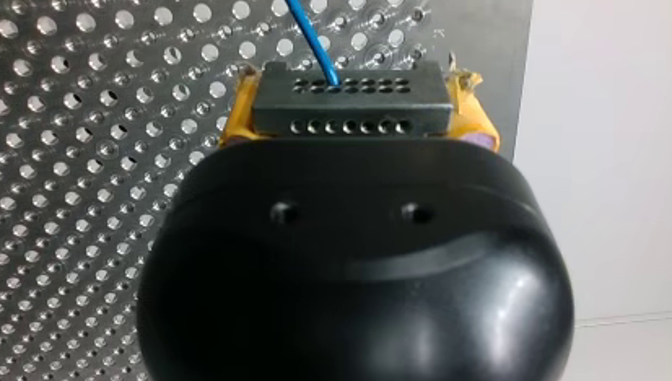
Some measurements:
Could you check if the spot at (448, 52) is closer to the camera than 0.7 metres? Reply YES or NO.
YES
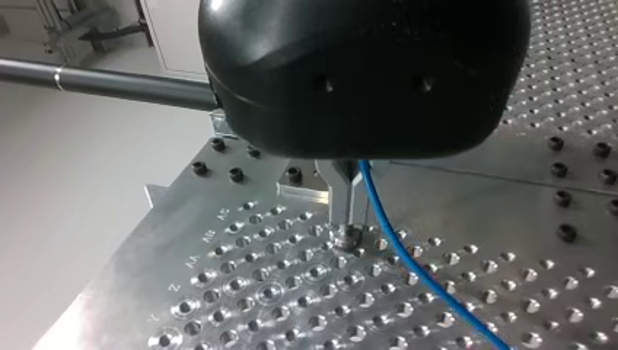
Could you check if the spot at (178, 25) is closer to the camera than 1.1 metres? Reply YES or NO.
NO
